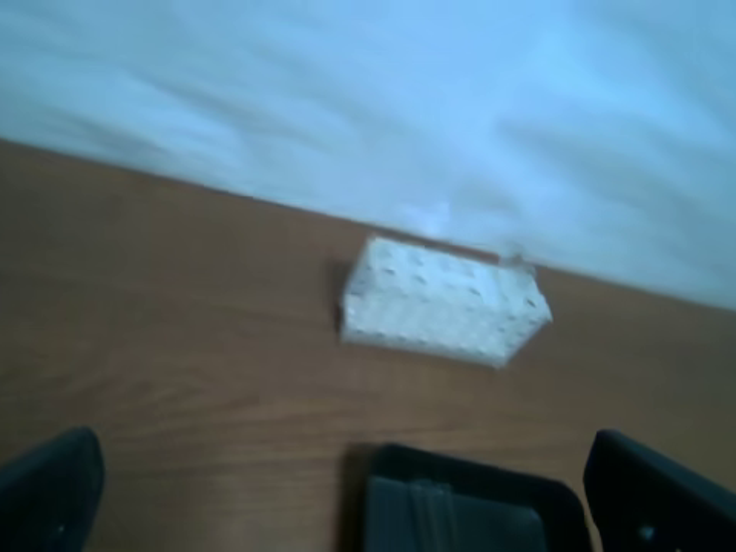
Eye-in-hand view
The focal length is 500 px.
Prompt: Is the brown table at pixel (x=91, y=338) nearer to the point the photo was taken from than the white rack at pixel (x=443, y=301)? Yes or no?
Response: yes

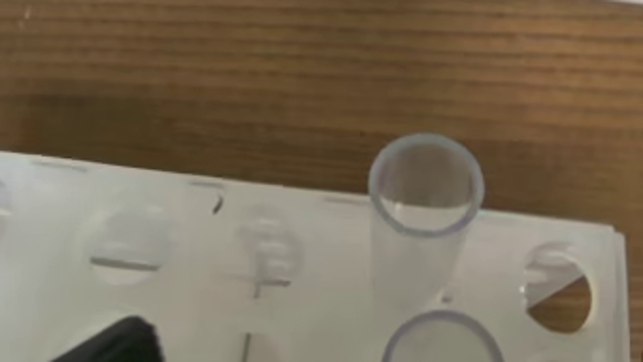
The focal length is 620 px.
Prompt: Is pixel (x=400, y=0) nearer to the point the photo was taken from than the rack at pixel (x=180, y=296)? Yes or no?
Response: no

